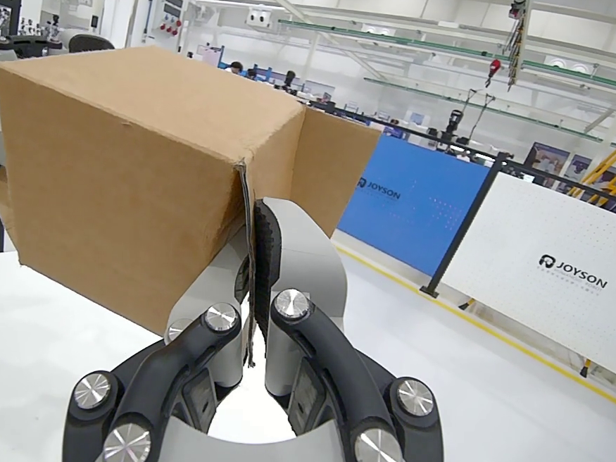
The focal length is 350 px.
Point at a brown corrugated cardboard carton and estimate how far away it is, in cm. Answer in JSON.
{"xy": [119, 189], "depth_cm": 11.0}
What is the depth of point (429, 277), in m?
2.693
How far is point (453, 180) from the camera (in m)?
2.441
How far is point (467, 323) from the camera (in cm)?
228.4
